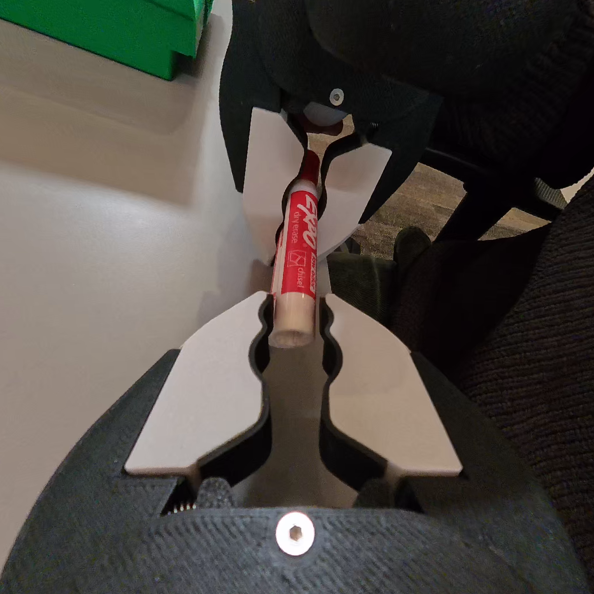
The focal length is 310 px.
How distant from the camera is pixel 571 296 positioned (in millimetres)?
183

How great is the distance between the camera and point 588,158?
0.908ft

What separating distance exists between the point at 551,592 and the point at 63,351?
18.2cm

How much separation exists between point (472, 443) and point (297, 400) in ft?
0.387

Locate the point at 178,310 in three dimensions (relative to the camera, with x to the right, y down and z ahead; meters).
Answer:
(-0.066, 0.010, 0.178)

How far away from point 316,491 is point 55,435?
0.121 m

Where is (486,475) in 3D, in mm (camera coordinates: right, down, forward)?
(38, 36, 59)

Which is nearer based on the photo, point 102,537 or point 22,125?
point 102,537

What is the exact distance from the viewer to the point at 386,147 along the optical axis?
0.150 m

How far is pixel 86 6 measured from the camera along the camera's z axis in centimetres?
23.9

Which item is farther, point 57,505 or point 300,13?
point 300,13

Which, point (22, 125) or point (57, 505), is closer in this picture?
point (57, 505)

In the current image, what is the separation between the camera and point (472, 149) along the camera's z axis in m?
0.291

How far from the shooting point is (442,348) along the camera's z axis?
0.769ft

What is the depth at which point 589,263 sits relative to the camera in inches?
7.40

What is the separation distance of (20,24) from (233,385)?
0.335 m

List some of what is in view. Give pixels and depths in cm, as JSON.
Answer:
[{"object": "beige table", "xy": [48, 270], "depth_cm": 16.5}, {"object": "green box", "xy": [89, 8], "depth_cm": 24.0}]

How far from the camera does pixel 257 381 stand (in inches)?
3.24
